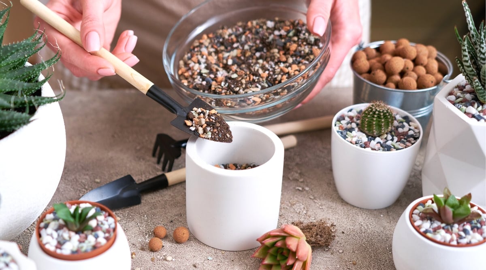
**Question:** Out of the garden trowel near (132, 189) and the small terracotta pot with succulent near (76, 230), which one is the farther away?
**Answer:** The garden trowel.

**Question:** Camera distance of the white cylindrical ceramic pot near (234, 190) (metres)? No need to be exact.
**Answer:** 0.58 m.

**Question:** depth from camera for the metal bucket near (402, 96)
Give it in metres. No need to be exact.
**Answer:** 0.71 m.

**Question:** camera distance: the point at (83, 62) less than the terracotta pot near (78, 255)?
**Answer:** No.

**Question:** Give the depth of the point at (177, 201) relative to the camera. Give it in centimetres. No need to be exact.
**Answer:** 68 cm.

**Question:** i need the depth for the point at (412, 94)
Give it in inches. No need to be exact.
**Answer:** 28 in.

